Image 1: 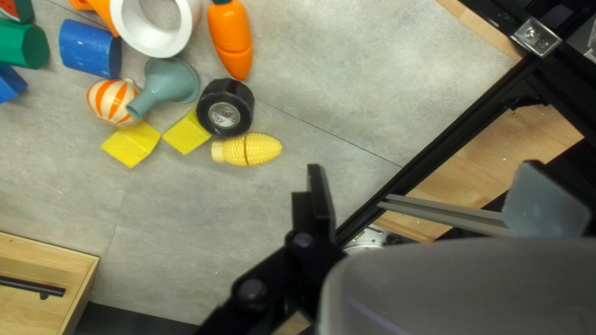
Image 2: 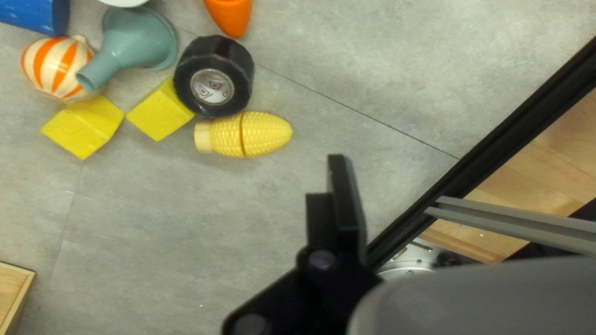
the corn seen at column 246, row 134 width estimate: 3.7 centimeters
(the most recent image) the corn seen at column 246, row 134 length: 8.1 centimeters
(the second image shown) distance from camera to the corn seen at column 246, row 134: 36.7 centimeters
